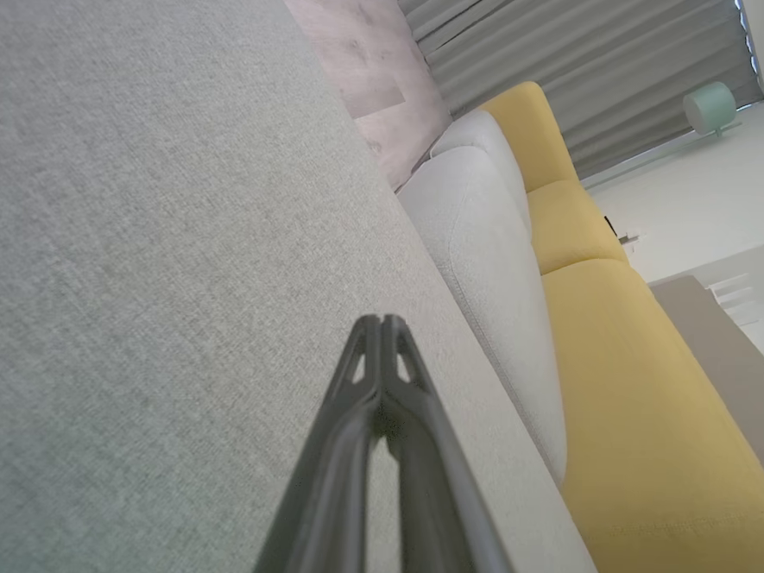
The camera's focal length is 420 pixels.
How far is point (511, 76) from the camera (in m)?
3.156
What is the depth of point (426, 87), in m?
2.793
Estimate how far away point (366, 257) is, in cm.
27.8
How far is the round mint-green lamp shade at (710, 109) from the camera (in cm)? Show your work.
Actual span ~ 28.5 cm
Edges: (700, 88), (720, 129)
Apparent span = sqrt((720 - 700)**2 + (129 - 88)**2) = 46 px
Depth = focal length * actual span / apparent span = 420 * 28.5 / 46 = 260.2 cm
